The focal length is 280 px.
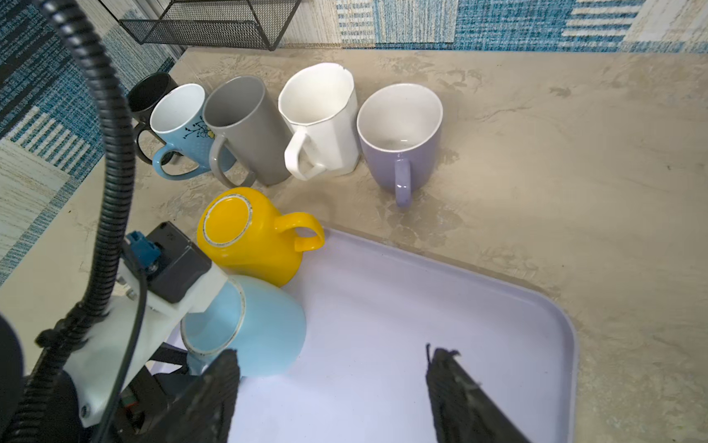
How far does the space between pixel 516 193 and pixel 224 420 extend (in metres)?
0.333

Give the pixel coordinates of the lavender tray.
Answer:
(456, 308)

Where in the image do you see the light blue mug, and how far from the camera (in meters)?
(258, 325), 0.227 meters

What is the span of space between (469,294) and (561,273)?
8.5 centimetres

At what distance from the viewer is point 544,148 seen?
0.337m

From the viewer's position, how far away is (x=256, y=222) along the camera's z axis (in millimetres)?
251

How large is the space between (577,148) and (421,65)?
0.765 ft

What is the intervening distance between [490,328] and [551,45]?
39.4 cm

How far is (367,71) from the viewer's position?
451mm

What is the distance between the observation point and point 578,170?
31.9 cm

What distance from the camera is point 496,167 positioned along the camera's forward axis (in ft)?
1.110

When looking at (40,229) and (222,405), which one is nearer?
(222,405)

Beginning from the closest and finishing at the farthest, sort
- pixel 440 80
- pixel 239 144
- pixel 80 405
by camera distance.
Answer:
pixel 80 405, pixel 239 144, pixel 440 80

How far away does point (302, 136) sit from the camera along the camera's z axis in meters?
0.280

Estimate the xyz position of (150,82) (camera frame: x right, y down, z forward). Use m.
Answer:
(-0.324, -0.206, 0.411)

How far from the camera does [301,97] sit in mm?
317

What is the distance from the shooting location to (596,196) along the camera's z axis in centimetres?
30.4

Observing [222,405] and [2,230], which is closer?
[222,405]

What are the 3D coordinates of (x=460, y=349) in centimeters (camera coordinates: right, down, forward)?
(9.5, 10.9, 26.8)
